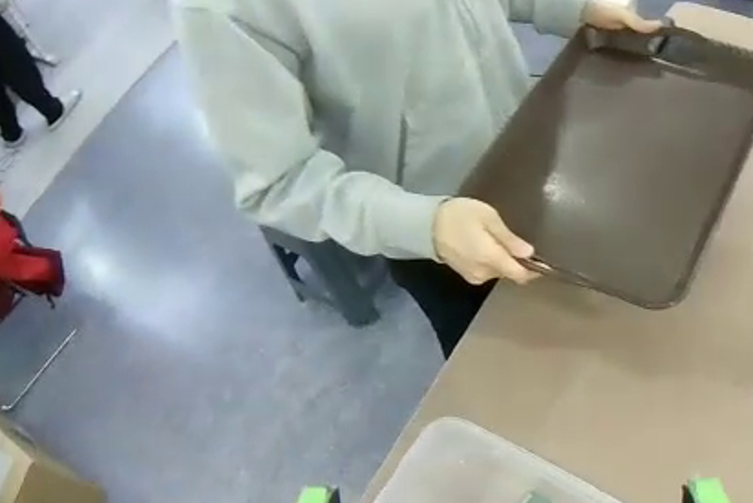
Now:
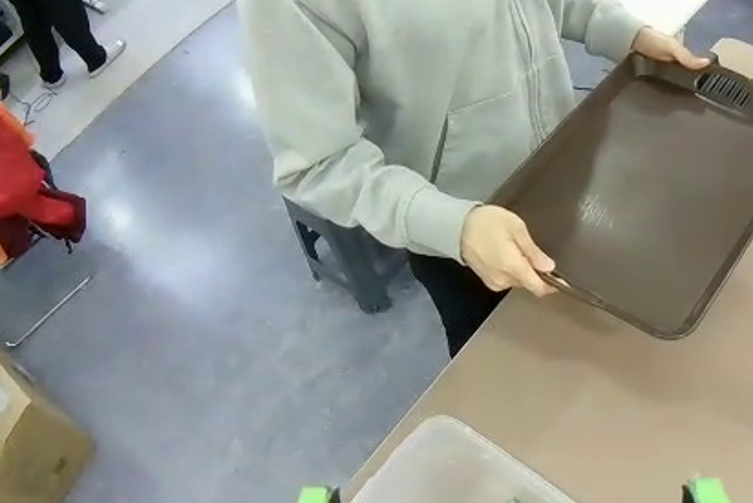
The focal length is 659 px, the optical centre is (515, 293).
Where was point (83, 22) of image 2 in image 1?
[35, 77]
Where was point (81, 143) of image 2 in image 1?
[49, 197]
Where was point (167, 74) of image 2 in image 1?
[125, 117]
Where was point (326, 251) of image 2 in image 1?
[307, 271]
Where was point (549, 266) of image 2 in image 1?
[527, 251]
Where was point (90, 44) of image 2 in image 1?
[46, 98]
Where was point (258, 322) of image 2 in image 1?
[249, 351]
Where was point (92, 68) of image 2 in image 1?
[51, 121]
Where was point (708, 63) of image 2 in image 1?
[661, 25]
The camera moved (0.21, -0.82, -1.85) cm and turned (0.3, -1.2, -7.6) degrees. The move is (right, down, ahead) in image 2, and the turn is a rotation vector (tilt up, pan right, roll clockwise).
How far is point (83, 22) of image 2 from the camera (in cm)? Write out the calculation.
In image 1: (35, 77)
Lens distortion: too large to triangulate
Depth: about 263.1 cm
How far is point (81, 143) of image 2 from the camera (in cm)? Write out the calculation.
In image 1: (49, 197)
Lens distortion: too large to triangulate
Depth: about 267.6 cm
